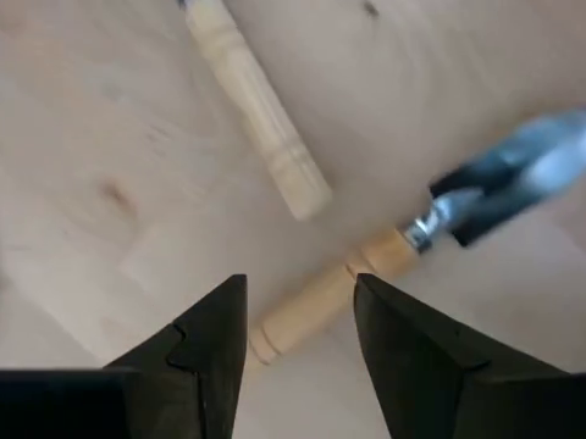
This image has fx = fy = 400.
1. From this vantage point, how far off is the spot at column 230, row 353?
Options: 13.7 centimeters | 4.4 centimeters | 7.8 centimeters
7.8 centimeters
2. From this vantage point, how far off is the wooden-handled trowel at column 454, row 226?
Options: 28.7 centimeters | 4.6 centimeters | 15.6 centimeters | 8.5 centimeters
15.6 centimeters
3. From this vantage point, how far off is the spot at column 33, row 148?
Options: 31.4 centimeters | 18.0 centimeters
18.0 centimeters
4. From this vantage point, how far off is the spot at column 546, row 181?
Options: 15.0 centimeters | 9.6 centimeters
15.0 centimeters
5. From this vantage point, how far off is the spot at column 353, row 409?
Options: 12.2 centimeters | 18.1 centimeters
18.1 centimeters
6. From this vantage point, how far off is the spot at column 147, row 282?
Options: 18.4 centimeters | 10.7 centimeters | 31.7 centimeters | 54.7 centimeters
18.4 centimeters
